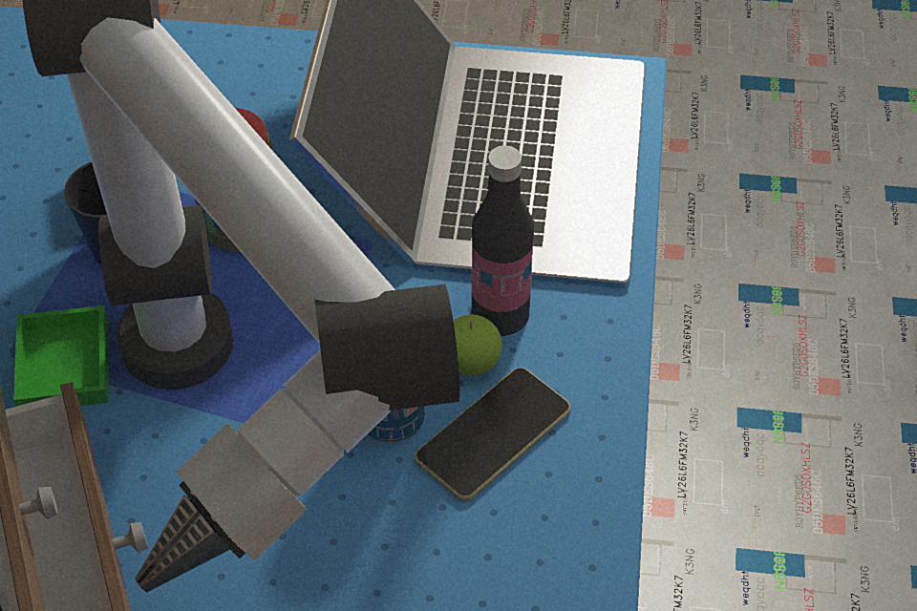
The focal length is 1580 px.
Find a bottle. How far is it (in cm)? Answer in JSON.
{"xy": [502, 246], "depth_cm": 150.4}
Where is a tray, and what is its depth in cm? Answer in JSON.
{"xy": [62, 355], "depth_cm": 159.5}
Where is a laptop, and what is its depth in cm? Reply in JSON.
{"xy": [440, 129], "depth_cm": 178.0}
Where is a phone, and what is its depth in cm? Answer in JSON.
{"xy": [492, 433], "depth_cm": 152.8}
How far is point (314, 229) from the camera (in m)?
1.128
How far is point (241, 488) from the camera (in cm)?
108.5
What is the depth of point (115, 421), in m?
1.548
